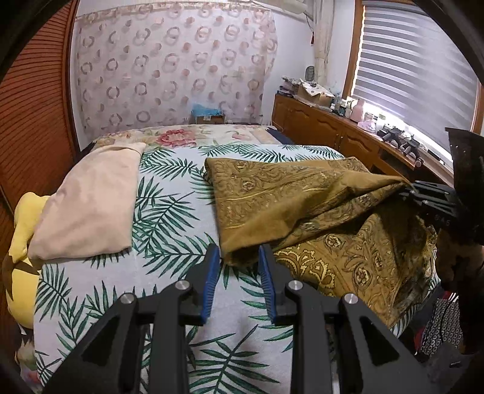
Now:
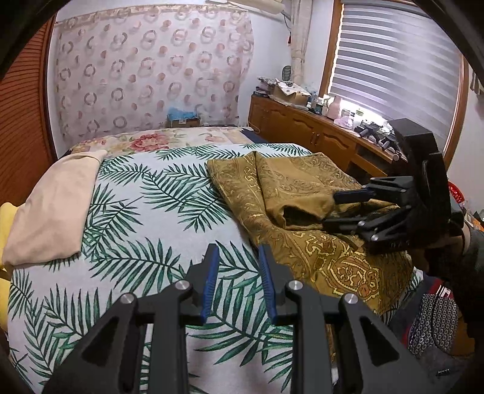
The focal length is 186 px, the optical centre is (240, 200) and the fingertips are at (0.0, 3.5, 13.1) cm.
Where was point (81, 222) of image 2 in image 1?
[129, 215]
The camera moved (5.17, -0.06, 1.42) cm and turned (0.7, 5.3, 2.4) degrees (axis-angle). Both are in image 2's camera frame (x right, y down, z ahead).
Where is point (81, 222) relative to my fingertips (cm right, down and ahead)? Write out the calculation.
Same point in image 1: (129, 215)
Lens distortion: too large to triangulate
Estimated depth ≈ 17.4 cm
Right of the camera ≈ -20.6 cm
Down from the camera ≈ 2.7 cm
Offset = (right, down, depth) - fingertips = (-20.6, 2.7, 17.4) - (0.0, 3.5, 13.1) = (-20.6, -0.8, 4.3) cm
Would the fingertips close on that exact spot? no
